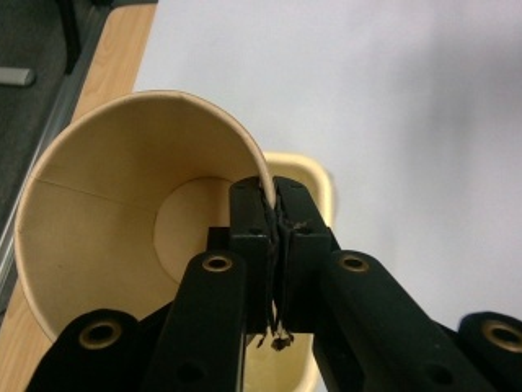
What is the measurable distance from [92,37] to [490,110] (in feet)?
5.120

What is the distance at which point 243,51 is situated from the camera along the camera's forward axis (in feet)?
1.511

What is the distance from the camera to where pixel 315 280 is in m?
0.081

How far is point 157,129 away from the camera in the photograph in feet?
0.411

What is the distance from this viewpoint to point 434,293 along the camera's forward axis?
13.11 inches

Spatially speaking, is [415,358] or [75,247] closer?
[415,358]

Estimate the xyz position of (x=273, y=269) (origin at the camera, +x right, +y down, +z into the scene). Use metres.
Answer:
(0.003, 0.017, 0.083)

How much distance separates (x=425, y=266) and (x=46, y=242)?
0.327m

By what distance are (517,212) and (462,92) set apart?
139 mm

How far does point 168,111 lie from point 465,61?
0.413m

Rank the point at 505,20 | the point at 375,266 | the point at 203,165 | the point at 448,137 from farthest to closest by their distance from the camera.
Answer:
the point at 505,20
the point at 448,137
the point at 203,165
the point at 375,266

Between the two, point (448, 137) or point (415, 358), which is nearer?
point (415, 358)

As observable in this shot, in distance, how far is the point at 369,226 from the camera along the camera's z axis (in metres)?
0.361

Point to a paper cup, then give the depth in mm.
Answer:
[131,212], 164 mm

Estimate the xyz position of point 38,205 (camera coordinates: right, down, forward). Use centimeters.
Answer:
(-6.8, 0.3, 10.3)

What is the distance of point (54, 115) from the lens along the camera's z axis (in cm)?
134.6

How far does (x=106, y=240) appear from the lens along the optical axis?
144 mm

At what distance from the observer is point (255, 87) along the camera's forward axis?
439 mm
